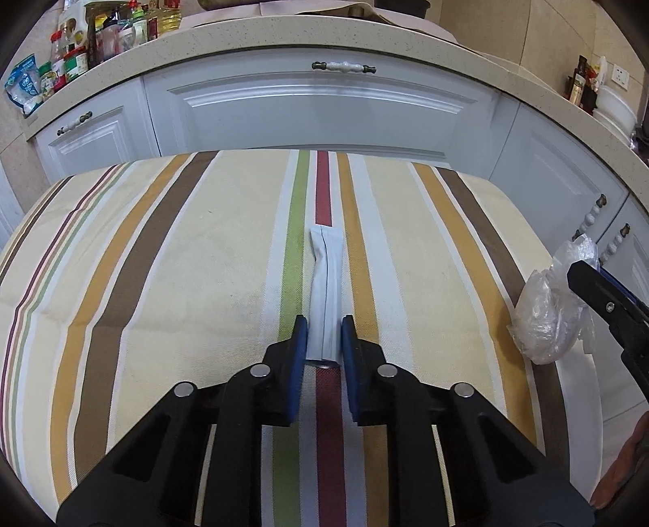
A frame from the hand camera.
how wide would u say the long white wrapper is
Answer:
about 1.6 cm
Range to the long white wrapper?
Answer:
about 12.9 cm
